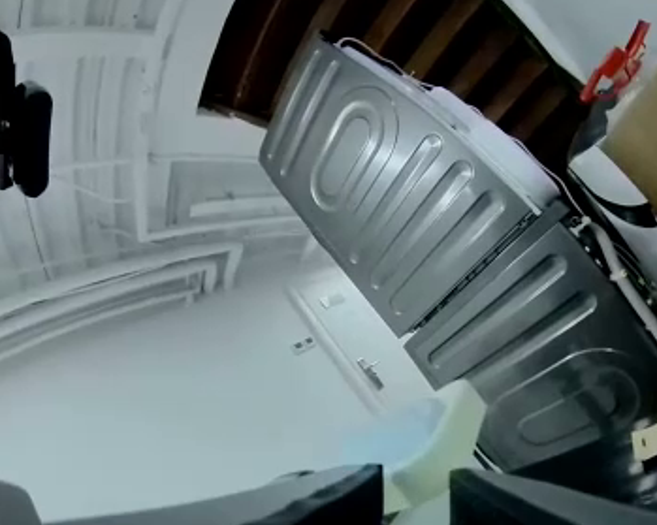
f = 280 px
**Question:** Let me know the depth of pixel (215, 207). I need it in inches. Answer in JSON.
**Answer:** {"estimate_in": 76.8}

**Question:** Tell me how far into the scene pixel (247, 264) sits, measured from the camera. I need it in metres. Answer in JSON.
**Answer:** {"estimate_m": 2.812}

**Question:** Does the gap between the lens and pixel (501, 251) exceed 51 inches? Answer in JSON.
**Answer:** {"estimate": false}

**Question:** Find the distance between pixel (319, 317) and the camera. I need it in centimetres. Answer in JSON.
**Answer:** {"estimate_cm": 267.9}

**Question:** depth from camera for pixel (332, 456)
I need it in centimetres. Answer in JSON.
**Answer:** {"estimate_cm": 178.3}

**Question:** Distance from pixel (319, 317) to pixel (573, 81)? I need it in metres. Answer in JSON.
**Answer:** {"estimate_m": 2.809}

